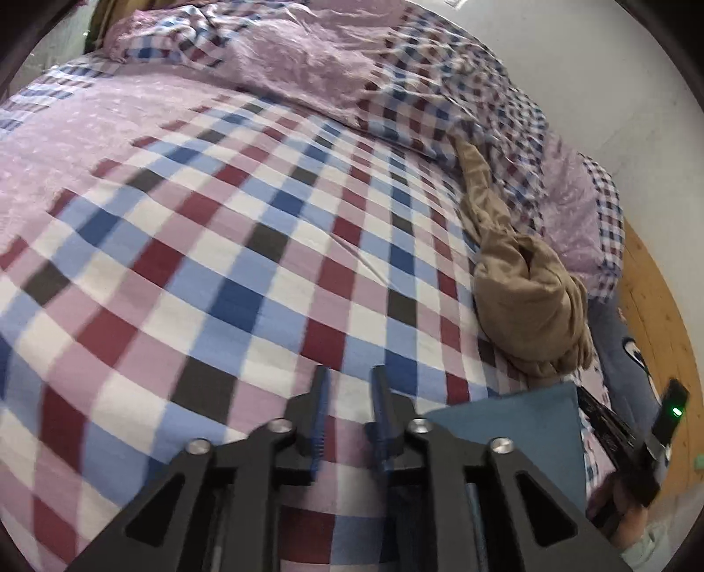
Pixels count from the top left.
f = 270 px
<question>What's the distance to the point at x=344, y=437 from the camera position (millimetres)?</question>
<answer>Its depth is about 115 millimetres.</answer>
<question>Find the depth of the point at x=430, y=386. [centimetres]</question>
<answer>Around 16.0 centimetres.</answer>
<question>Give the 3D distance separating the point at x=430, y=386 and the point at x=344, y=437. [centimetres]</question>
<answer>It's about 7.1 centimetres.</answer>
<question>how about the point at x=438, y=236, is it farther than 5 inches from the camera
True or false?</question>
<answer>true</answer>
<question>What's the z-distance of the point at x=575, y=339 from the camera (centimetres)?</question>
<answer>Maybe 21.1 centimetres.</answer>
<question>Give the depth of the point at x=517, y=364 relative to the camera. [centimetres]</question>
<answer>Roughly 22.5 centimetres.</answer>
